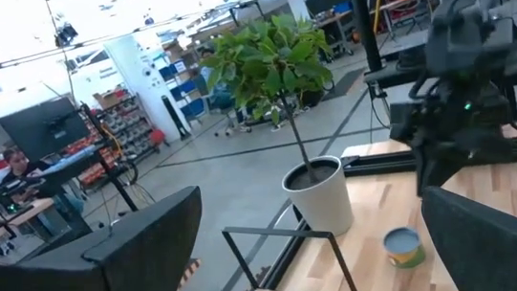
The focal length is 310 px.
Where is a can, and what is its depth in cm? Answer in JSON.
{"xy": [404, 249], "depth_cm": 51.7}
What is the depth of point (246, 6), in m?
5.768
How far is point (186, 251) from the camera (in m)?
0.095
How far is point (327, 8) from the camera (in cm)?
573.3
